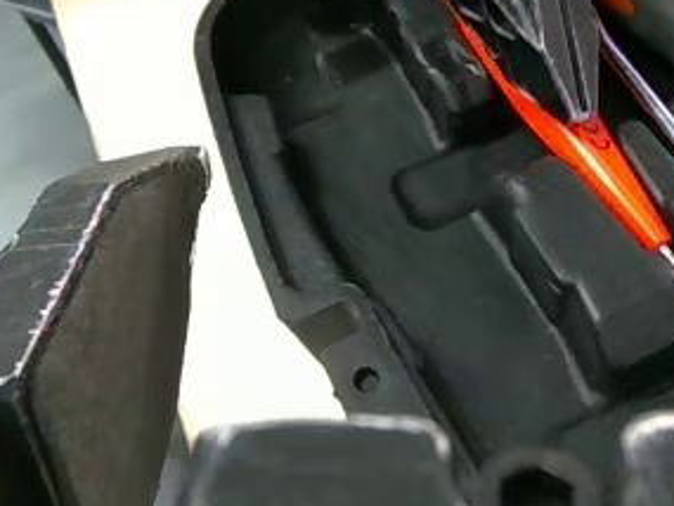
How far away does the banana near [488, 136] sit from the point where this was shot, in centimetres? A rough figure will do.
No banana visible.
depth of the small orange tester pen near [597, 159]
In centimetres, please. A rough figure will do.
~20 cm.
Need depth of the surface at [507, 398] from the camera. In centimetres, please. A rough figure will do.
~20 cm.
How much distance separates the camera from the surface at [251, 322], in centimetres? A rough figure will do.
~22 cm.
